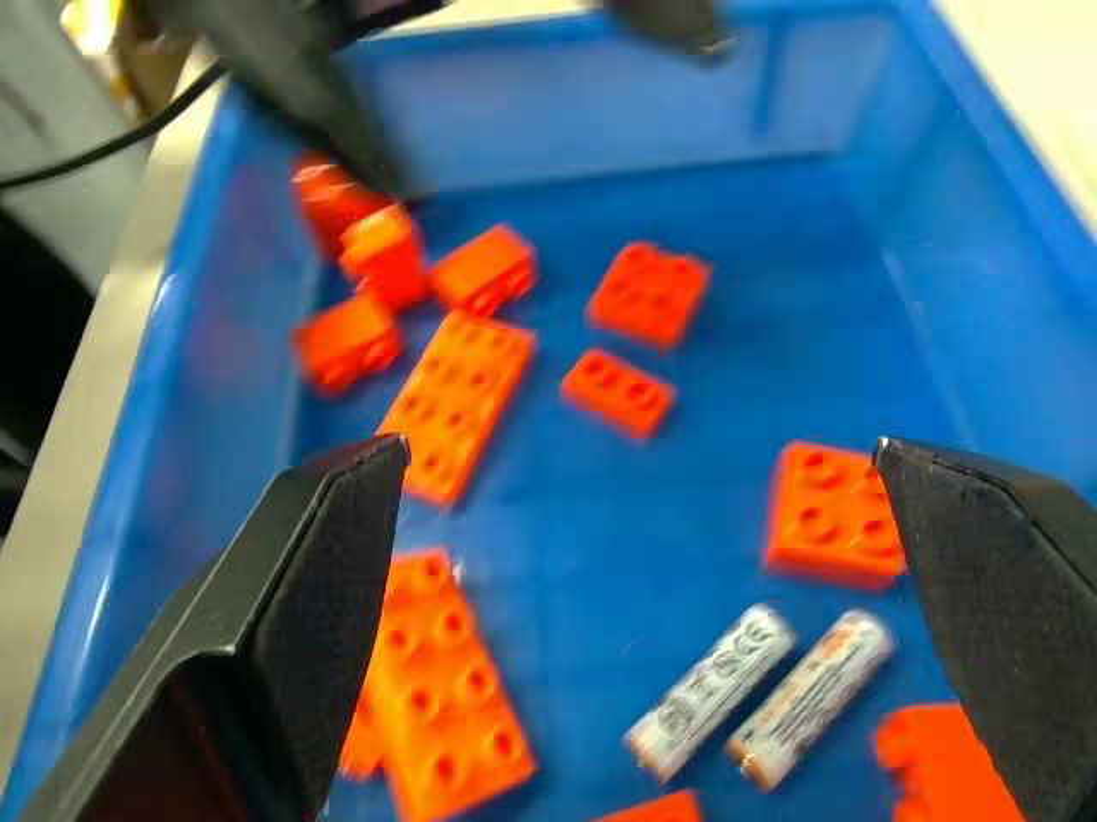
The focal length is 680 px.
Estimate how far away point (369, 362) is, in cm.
23.0
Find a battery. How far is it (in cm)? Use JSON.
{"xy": [756, 643], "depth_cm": 17.2}
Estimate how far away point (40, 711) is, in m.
0.13
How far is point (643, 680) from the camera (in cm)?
17.9
